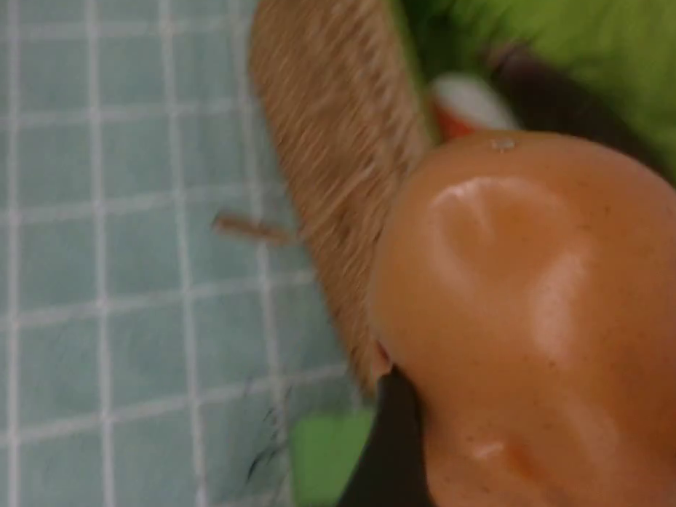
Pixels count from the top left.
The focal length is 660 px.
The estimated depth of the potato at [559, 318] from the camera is 0.093 m.
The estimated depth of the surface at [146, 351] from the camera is 0.320 m.
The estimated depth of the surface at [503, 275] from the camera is 0.098 m.
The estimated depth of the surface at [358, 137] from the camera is 0.274 m.
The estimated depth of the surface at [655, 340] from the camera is 0.092 m.
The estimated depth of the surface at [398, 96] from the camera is 0.250 m.
